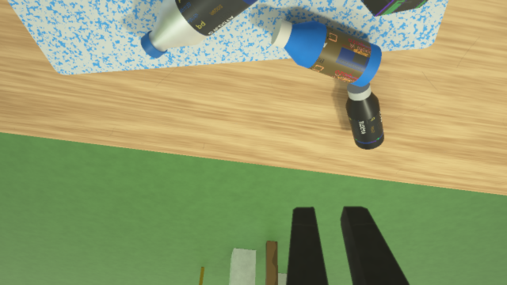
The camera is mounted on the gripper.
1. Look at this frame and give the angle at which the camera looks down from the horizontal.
~41°
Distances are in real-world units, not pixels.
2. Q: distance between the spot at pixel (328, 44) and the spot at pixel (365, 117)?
~14 centimeters
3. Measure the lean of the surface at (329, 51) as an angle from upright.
~61°
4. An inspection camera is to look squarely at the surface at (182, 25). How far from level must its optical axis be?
~80°
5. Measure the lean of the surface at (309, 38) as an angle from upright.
~40°
